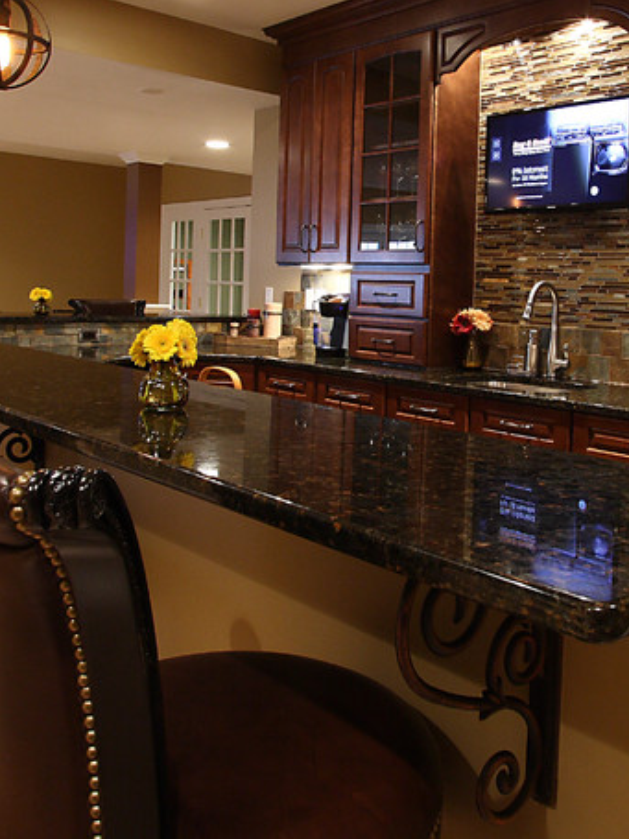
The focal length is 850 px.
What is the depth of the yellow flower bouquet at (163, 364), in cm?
171.1
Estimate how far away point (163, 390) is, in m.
1.645
